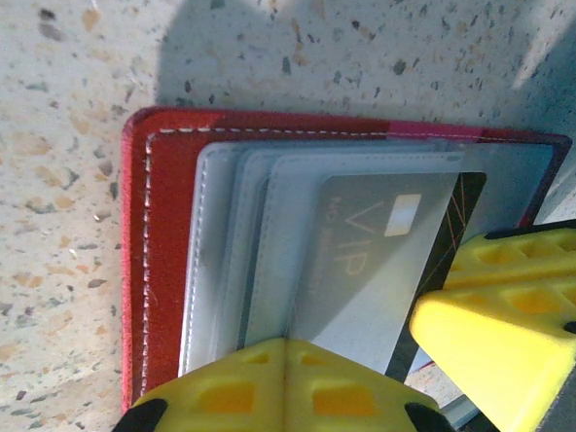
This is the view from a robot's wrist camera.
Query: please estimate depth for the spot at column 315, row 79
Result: 7.6 cm
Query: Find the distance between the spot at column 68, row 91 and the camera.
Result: 5.3 cm
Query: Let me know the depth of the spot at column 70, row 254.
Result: 6.3 cm
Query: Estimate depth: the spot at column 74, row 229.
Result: 6.2 cm
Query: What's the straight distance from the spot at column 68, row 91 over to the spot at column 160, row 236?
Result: 2.7 cm
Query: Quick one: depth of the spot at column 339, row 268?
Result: 9.4 cm
